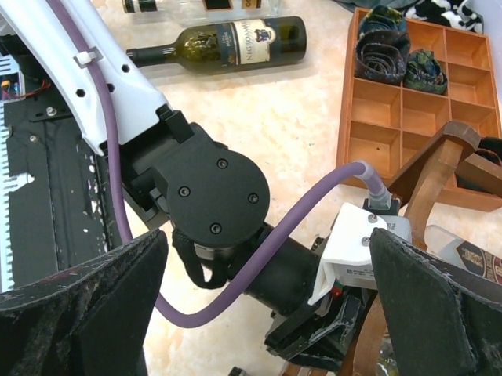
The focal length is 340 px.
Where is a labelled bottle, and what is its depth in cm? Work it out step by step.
Pixel: (244, 45)
Opposite edges: (214, 25), (219, 71)
Size in pixels = √((219 − 214)² + (71 − 25)²) = 46 px
True size ≈ 7.2 cm
Depth = focal length × true size ÷ size in pixels = 340 × 7.2 ÷ 46 = 53.2 cm
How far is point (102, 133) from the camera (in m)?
0.233
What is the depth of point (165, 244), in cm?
14.5
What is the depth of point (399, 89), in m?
0.562
